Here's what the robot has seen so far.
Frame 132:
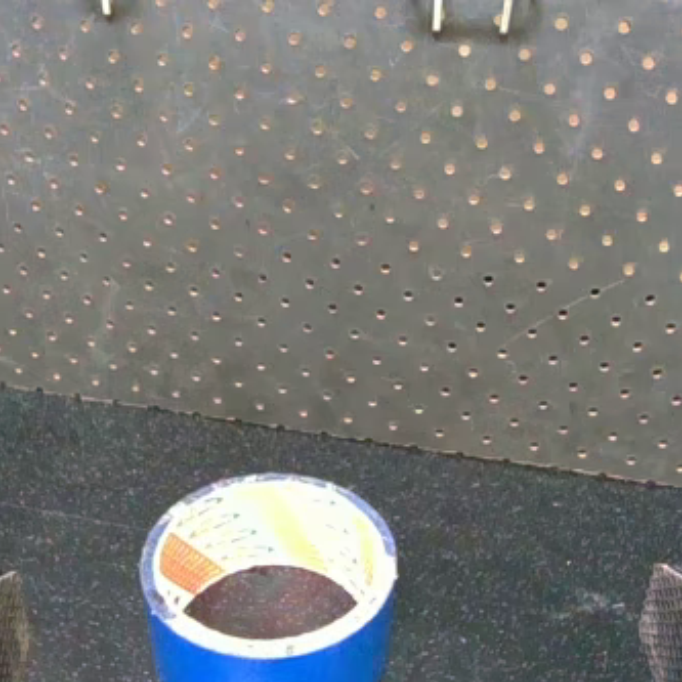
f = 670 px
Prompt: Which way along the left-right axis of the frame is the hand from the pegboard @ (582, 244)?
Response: left

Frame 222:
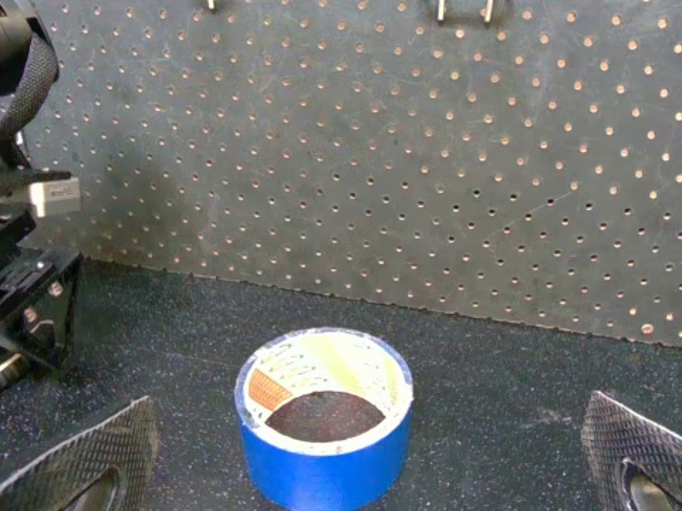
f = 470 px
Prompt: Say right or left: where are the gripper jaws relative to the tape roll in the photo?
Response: right

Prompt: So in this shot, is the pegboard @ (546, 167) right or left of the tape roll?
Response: right

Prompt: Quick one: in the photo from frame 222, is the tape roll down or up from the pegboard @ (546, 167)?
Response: down

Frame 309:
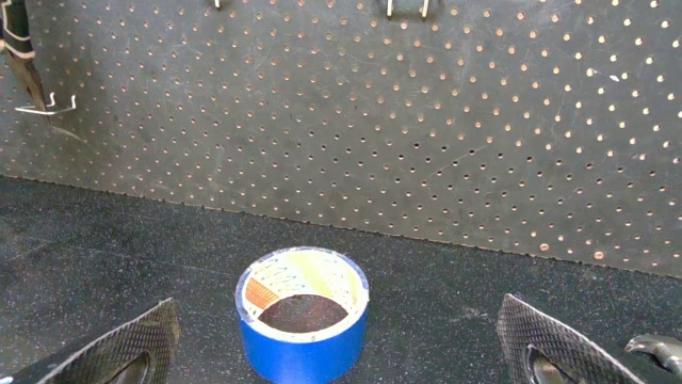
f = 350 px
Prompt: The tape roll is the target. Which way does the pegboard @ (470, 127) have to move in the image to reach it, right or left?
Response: left

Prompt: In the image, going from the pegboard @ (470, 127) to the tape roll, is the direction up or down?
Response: down

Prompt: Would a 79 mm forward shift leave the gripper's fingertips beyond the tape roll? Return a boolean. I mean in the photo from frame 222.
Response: false

